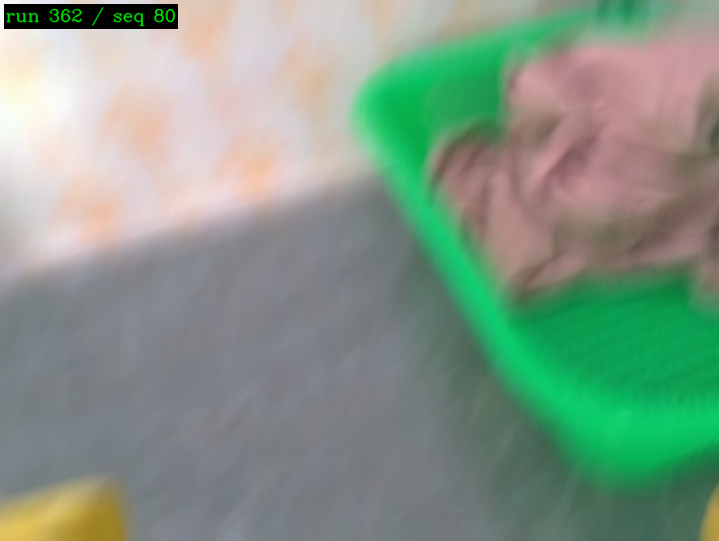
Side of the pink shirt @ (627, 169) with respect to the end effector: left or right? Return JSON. {"estimate": "right"}
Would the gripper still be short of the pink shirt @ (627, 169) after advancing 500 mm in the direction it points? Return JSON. {"estimate": false}
